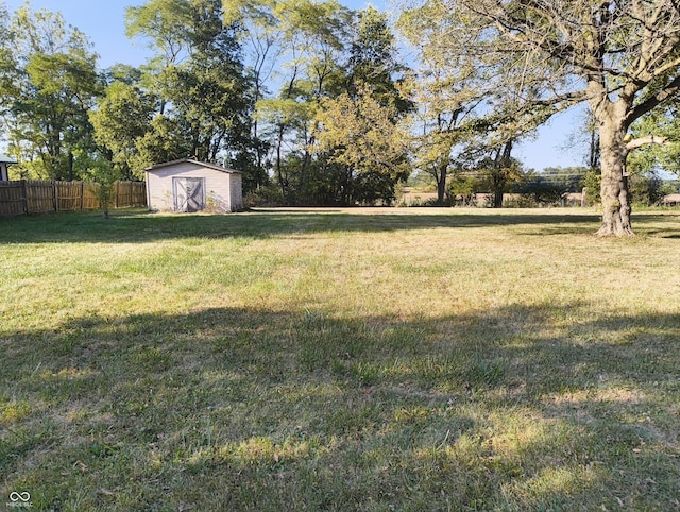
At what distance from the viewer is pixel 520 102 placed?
880 centimetres

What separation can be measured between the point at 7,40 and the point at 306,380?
36.1m

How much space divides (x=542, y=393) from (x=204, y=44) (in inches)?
1282

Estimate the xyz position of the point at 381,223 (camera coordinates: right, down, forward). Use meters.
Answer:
(1.42, -1.09, 13.96)

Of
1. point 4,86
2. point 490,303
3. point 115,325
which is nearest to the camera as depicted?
point 115,325

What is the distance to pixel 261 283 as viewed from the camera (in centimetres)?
503

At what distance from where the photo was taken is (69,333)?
3.33 meters

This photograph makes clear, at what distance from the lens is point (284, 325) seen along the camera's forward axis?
3580 millimetres

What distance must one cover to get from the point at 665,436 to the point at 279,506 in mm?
1861

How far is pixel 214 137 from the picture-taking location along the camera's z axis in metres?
29.2

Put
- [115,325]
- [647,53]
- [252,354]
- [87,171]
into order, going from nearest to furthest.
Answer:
[252,354], [115,325], [647,53], [87,171]

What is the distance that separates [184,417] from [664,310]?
4.34 meters

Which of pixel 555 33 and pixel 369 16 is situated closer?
pixel 555 33

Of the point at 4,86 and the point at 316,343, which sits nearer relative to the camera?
the point at 316,343

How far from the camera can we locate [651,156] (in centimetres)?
2184

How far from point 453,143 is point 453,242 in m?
3.05

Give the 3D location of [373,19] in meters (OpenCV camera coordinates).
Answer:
(2.29, -16.21, 28.38)

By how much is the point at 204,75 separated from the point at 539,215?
22045mm

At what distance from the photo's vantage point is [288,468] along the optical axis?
5.85 feet

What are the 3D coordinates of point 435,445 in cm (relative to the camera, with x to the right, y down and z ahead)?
(45, 89, 195)

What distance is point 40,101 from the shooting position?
2834cm

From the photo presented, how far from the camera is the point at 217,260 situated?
634 cm

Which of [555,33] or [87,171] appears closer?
[555,33]
